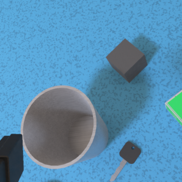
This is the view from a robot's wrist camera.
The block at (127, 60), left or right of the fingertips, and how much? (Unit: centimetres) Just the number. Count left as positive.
-3.7
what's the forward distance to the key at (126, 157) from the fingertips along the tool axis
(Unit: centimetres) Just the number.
15.6
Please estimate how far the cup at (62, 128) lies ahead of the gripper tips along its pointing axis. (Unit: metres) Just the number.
0.185
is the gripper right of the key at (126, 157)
Nope
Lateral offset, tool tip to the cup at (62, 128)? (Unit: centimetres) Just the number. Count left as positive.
+5.1
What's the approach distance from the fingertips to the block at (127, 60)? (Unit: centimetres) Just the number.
19.2
